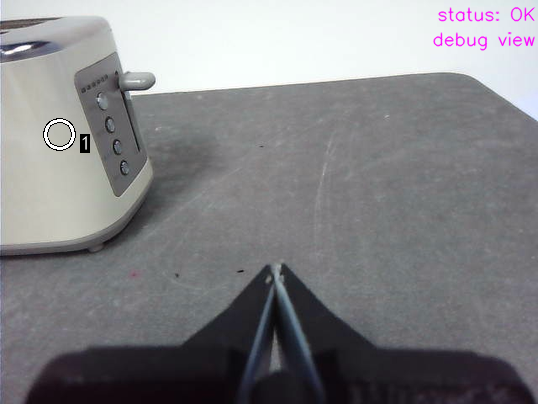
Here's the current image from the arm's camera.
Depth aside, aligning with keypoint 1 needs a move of 16.1 centimetres to the left and 1.6 centimetres up.
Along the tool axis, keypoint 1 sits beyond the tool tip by 17.8 centimetres.
